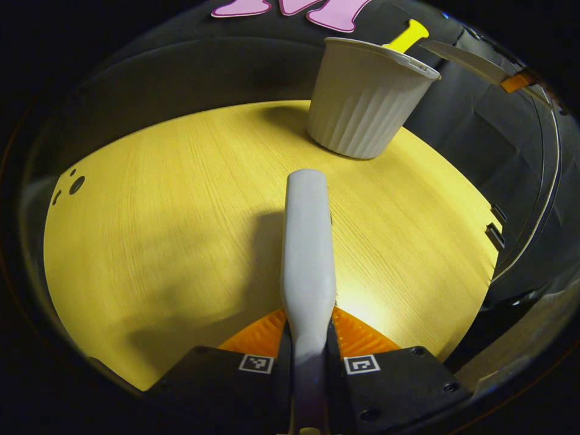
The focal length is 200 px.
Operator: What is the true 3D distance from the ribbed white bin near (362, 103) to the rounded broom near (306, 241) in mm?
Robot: 209 mm.
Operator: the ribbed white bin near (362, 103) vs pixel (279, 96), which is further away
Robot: Pixel (279, 96).
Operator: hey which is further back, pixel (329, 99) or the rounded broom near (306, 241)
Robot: Pixel (329, 99).
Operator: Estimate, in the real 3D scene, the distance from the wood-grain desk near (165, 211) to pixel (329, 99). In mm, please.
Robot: 257 mm.
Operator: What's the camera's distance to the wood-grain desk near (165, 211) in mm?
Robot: 191 mm.
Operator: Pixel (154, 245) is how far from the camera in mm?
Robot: 167 mm.
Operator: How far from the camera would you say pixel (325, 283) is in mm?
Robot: 94 mm.
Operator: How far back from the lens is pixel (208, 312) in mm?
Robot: 143 mm.
